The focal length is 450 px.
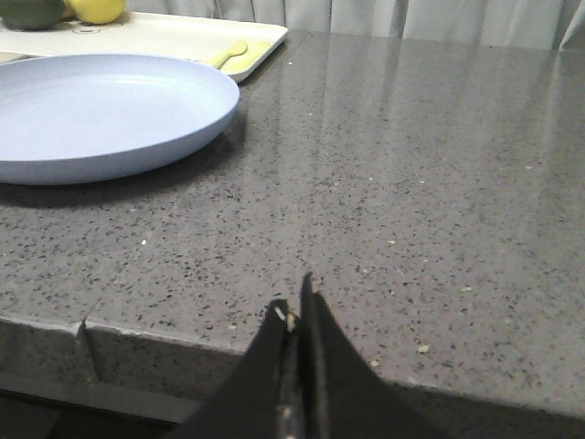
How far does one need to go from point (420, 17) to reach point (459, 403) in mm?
632

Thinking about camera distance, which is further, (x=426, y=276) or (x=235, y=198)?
(x=235, y=198)

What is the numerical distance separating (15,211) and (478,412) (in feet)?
0.827

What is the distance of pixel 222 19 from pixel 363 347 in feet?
2.220

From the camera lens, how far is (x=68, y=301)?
0.199 meters

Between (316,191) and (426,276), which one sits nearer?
(426,276)

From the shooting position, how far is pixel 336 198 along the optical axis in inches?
11.13

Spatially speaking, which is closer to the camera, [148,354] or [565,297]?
[148,354]

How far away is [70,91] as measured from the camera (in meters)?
0.402

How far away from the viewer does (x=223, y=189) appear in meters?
0.286

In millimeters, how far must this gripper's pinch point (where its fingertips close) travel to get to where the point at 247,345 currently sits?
72

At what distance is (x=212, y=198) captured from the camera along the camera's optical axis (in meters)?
0.276

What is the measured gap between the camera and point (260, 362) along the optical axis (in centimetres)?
8.2

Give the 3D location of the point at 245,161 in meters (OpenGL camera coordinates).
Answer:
(-0.031, 0.034, -0.320)

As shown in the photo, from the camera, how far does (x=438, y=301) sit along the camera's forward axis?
0.209 metres

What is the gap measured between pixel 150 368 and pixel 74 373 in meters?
0.036

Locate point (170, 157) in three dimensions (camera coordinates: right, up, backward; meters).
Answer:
(-0.074, 0.032, -0.282)

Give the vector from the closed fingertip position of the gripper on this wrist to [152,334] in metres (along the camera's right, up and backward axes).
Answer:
(-0.059, -0.019, -0.069)

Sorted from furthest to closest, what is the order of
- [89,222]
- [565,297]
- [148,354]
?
[89,222] > [565,297] > [148,354]

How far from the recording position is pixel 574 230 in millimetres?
263

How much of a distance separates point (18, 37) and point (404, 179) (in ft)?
1.758

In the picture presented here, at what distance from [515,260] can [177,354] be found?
17.5 centimetres

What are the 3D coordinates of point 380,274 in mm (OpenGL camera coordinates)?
(45, -32, -222)

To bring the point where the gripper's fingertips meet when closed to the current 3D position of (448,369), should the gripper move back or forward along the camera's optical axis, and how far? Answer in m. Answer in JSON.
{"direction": "forward", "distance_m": 0.060}

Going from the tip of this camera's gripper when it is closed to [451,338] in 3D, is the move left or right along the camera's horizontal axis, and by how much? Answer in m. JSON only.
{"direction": "right", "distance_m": 0.065}

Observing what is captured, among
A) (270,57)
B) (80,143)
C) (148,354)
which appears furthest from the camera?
(270,57)

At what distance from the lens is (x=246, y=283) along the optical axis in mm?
213
